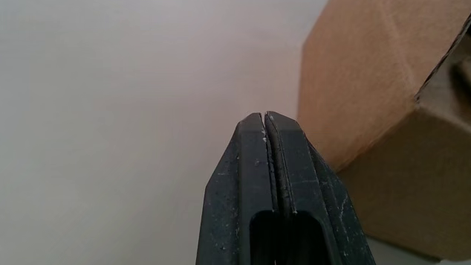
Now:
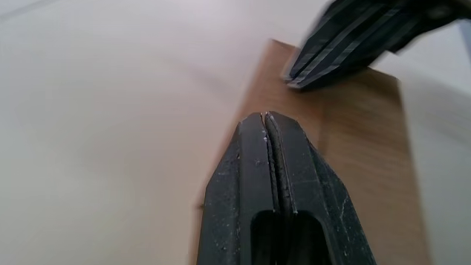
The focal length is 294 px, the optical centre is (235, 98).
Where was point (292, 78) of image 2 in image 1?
moved
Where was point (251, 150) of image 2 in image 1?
on the gripper
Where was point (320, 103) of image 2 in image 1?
moved
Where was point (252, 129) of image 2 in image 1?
on the gripper
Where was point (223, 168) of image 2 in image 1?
on the gripper
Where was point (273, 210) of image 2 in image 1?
on the gripper
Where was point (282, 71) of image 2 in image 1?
moved
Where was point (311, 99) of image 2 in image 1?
moved
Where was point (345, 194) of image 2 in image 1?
on the gripper
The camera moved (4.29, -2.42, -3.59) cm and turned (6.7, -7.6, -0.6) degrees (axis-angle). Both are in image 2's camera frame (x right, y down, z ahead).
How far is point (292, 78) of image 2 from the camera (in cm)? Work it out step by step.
In image 1: it moved, so can't triangulate
Depth ≈ 12.8 cm
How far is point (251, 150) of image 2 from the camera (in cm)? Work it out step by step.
In image 1: it moves with the camera, so can't triangulate
Depth ≈ 7.0 cm
